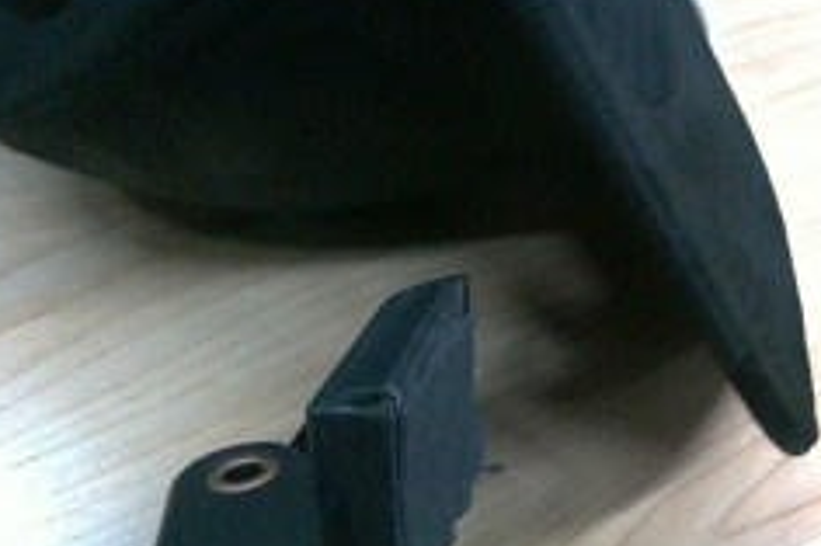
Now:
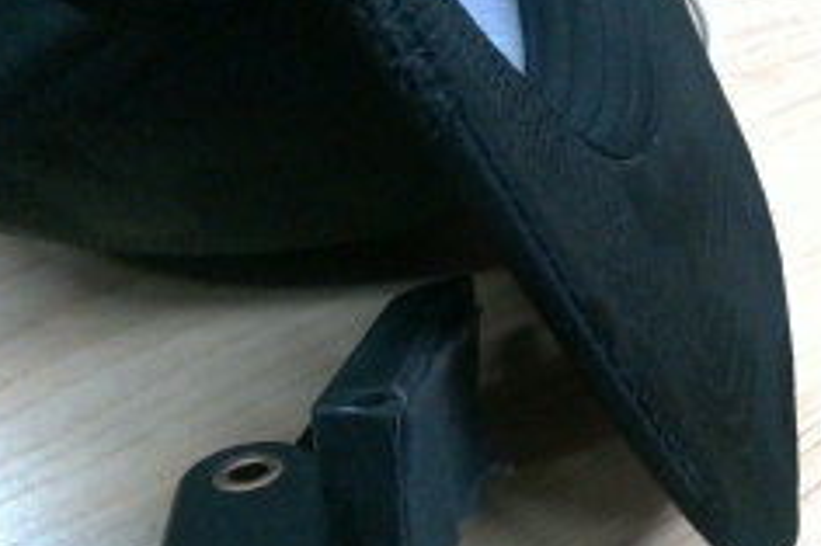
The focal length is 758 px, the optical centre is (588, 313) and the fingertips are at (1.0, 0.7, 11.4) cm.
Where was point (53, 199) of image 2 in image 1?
[168, 127]
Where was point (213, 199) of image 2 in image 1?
[296, 141]
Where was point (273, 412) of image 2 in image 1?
[324, 360]
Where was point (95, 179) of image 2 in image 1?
[207, 105]
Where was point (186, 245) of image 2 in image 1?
[258, 195]
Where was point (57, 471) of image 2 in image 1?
[134, 409]
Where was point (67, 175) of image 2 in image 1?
[184, 101]
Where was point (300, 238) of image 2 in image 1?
[359, 190]
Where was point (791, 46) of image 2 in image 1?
[785, 39]
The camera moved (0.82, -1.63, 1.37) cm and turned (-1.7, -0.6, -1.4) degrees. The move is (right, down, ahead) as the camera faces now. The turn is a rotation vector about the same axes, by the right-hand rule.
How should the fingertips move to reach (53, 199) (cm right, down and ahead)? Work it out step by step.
Same point in image 1: (168, 127)
Lens distortion: small
Without the rotation = (168, 127) rotated by (1.7, 0.6, 1.4) degrees = (180, 94)
Shift in x = 180 - 53 = 127 px
Pixels from centre = 180 - 588 = -408 px
Depth = (focal length · move right - pixels from centre · move ahead) / shift = (758 · 0.82 - (-408) · 1.37) / 127 = (621.56 - (-558.96)) / 127 = 1180.52 / 127 = 9.3 cm
Right of the camera = (x - centre x) · depth / focal length = (53 - 588) · 9.3 / 758 = -6.6 cm
Down from the camera = (y - centre y) · depth / focal length = (199 - 313) · 9.3 / 758 = -1.4 cm
Offset = (right, down, depth) - fingertips = (-6.6, -1.4, 9.3) - (1.0, 0.7, 11.4) = (-7.6, -2.1, -2.1) cm
Would closing now pinch that exact spot? no
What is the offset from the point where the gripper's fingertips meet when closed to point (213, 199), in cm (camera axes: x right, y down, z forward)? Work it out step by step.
Same point in image 1: (296, 141)
Lens distortion: small
Without the rotation = (296, 141) rotated by (1.7, 0.6, 1.4) degrees = (308, 111)
Shift in x = 308 - 213 = 95 px
Pixels from centre = 308 - 588 = -280 px
Depth = (focal length · move right - pixels from centre · move ahead) / shift = (758 · 0.82 - (-280) · 1.37) / 95 = (621.56 - (-383.6)) / 95 = 1005.16 / 95 = 10.6 cm
Right of the camera = (x - centre x) · depth / focal length = (213 - 588) · 10.6 / 758 = -5.2 cm
Down from the camera = (y - centre y) · depth / focal length = (199 - 313) · 10.6 / 758 = -1.6 cm
Offset = (right, down, depth) - fingertips = (-5.2, -1.6, 10.6) - (1.0, 0.7, 11.4) = (-6.2, -2.3, -0.8) cm
Would closing now pinch that exact spot? no
